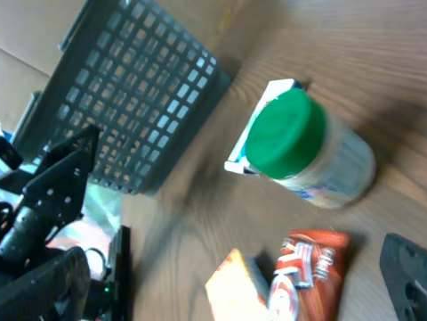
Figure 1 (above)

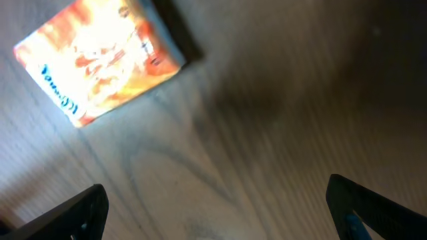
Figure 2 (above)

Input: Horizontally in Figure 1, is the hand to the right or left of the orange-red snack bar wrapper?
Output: left
